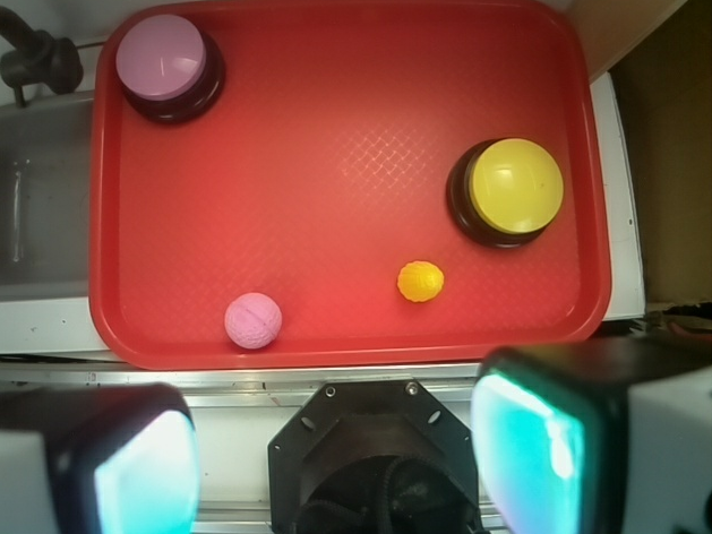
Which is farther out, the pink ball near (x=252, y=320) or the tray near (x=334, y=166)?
The tray.
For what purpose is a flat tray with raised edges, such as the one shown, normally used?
Carrying food and drinks
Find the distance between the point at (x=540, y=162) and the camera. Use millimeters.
279 mm.
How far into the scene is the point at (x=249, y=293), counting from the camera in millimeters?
272 mm.
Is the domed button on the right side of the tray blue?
No, the domed button on the right side of the tray is yellow.
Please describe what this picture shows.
The picture shows a red tray holding a pink domed button, a yellow domed button, a pink textured ball and a small yellow-orange object, with parts of a gripper visible at the bottom edge.
